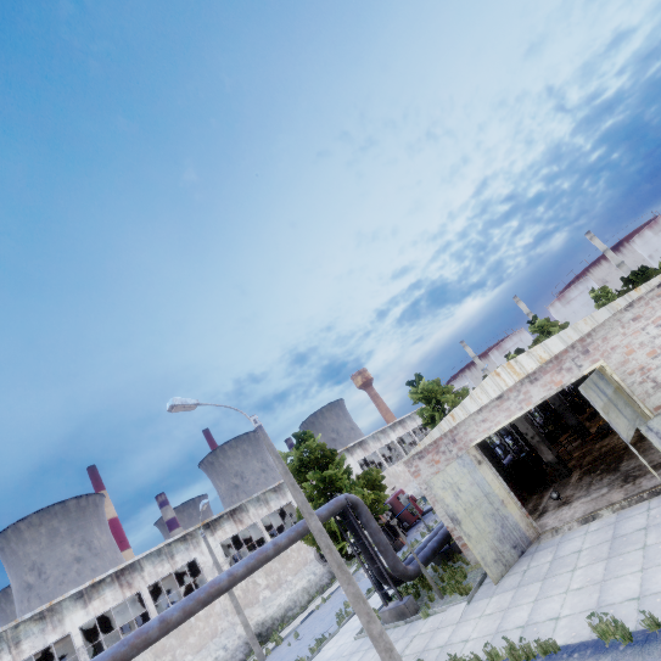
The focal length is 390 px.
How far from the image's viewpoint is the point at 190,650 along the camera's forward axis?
83.6 feet

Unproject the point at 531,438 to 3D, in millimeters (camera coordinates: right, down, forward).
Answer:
(10024, 5482, 18545)

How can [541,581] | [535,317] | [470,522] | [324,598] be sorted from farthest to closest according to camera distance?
[535,317] → [324,598] → [470,522] → [541,581]

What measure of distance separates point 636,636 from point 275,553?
10.5 m

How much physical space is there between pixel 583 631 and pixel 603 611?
2.09 ft

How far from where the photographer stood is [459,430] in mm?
15263

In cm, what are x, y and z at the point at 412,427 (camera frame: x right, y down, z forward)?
(1162, 1402, 5357)

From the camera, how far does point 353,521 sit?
53.5 feet

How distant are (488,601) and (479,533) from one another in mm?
2015

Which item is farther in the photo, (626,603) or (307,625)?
(307,625)

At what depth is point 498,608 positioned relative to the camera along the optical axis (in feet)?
35.7

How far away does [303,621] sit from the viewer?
26.6 m

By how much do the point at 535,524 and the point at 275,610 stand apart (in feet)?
81.5

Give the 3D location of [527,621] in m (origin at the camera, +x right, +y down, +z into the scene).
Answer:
(5.10, 7.55, 9.33)

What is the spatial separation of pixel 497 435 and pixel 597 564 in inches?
537

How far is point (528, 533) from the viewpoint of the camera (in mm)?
13386

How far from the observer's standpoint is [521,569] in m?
12.2

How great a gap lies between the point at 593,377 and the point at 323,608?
25.6 metres

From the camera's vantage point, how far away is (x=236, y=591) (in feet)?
95.9

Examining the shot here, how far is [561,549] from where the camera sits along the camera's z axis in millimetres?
11677

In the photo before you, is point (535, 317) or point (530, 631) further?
point (535, 317)

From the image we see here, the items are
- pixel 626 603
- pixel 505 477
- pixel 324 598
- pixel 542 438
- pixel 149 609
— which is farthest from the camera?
pixel 324 598

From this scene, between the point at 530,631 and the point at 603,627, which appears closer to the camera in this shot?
the point at 603,627
